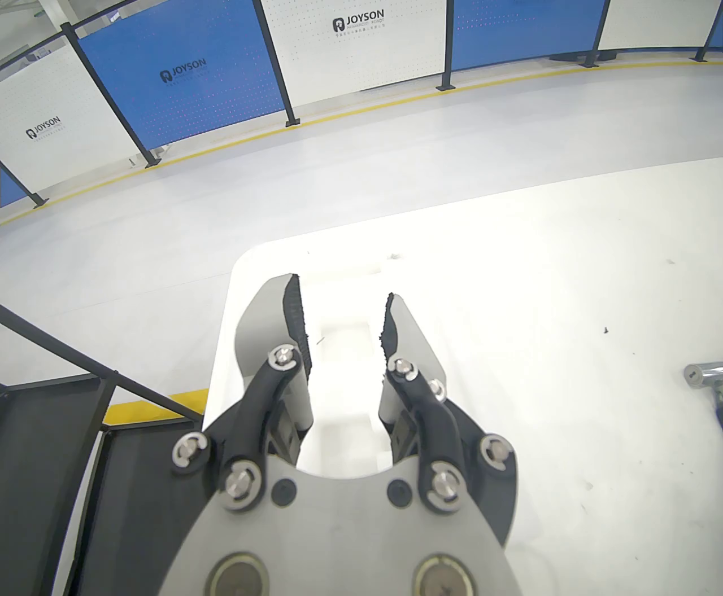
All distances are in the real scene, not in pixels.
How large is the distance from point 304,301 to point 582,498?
0.869 ft

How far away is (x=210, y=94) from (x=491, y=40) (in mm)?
2455

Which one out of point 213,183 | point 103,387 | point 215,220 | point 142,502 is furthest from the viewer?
point 213,183

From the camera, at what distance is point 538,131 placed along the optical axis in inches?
65.43

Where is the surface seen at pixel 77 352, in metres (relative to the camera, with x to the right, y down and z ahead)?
(-0.500, 0.094, 0.474)

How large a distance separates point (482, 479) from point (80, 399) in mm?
756

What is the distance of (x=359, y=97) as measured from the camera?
96.08 inches

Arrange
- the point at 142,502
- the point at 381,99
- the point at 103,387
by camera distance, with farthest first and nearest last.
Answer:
the point at 381,99 → the point at 142,502 → the point at 103,387

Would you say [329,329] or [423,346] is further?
[329,329]

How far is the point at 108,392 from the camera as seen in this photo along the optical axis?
0.544 meters

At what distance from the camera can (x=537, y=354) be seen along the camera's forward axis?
0.242 metres

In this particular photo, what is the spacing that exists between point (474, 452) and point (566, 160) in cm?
200.6

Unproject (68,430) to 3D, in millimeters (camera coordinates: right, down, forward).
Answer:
(-532, 246, 474)

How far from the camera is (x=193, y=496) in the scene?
0.200ft

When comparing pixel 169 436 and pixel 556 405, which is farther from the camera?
pixel 169 436

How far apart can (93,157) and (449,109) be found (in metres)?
3.310

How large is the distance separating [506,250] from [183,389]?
114.6 cm

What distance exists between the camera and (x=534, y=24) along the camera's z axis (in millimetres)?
2037

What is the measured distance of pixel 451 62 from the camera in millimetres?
2232

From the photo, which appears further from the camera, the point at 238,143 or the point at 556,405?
the point at 238,143

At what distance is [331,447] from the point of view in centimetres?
18.3

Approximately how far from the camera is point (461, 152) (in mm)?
1658

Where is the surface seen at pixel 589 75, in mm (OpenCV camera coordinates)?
(2148, -1995, 2123)
